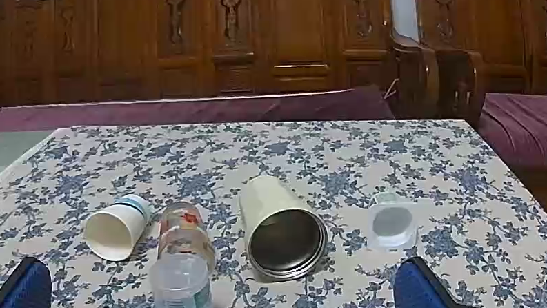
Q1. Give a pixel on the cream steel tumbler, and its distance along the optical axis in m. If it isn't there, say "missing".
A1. [282, 228], 0.495 metres

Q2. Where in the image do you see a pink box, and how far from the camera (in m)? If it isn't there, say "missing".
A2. missing

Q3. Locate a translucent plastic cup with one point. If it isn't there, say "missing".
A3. [184, 299]

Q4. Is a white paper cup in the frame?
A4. yes

